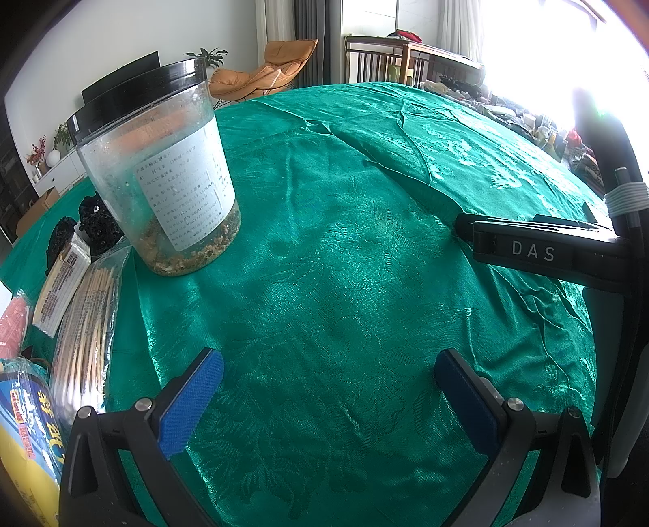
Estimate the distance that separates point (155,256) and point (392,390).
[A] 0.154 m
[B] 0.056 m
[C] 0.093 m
A
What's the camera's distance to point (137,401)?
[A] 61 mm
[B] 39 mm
A
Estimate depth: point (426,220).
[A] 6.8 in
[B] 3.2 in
A
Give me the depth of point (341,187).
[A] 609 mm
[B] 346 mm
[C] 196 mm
C
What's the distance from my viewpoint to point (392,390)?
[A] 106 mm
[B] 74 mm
A
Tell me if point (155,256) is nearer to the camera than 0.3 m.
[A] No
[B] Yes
B
